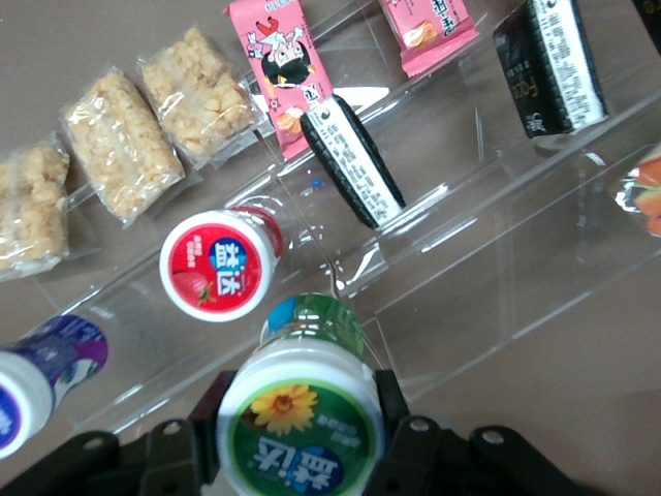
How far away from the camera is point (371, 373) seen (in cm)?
13.7

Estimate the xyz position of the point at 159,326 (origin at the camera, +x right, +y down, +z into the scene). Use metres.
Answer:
(-0.165, 0.073, 0.373)

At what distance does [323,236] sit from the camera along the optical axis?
0.361 metres

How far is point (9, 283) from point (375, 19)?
0.408 meters

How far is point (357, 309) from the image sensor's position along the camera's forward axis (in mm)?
374

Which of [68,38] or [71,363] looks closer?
[71,363]

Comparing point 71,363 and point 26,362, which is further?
point 71,363

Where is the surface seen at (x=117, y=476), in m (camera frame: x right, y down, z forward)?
(-0.052, 0.055, 0.095)

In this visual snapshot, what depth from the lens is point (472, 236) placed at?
36.3 centimetres

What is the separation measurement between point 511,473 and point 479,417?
1.135 feet

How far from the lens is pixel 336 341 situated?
5.73 inches

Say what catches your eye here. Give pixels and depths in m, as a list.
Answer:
- white-rimmed green lid (302, 429): 0.119 m

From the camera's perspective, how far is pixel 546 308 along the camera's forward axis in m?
0.376

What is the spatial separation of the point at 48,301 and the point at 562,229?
1.584 ft

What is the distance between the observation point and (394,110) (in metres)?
0.347

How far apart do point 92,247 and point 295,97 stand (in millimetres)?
236

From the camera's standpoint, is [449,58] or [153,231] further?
[153,231]

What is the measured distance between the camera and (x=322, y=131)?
211mm
